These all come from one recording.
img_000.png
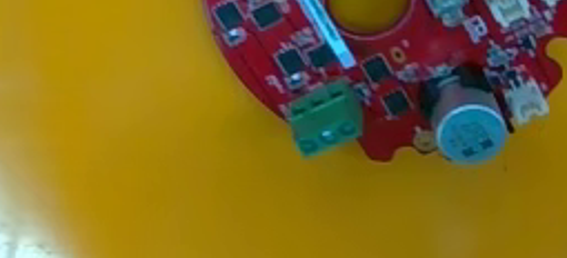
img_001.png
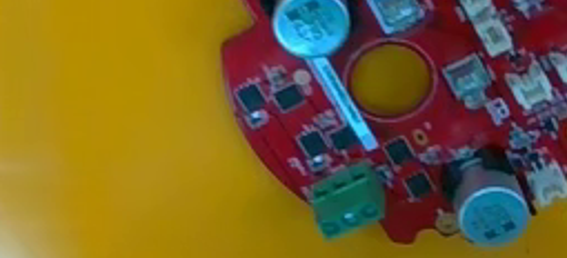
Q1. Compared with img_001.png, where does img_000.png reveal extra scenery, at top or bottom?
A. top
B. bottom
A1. B.

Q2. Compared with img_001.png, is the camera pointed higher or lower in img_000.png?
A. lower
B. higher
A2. A.

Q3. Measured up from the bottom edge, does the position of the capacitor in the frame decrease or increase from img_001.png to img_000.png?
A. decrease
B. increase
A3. B.

